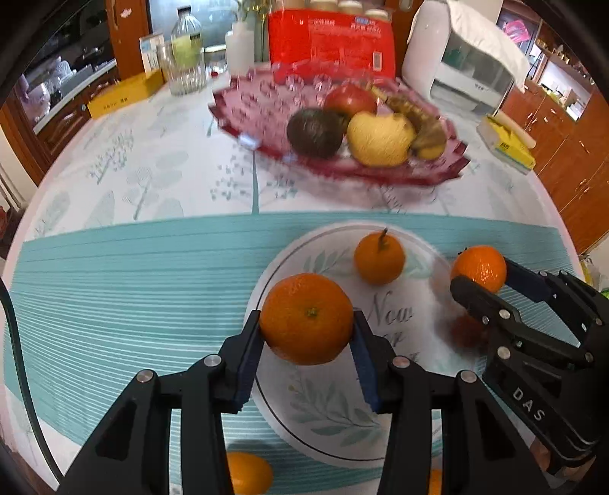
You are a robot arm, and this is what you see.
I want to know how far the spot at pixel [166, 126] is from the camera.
27.0cm
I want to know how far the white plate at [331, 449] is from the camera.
12.1cm
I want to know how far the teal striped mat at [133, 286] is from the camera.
16.1cm
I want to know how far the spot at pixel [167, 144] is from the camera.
24.7cm
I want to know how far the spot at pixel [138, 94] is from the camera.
31.5cm
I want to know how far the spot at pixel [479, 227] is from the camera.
22.6cm
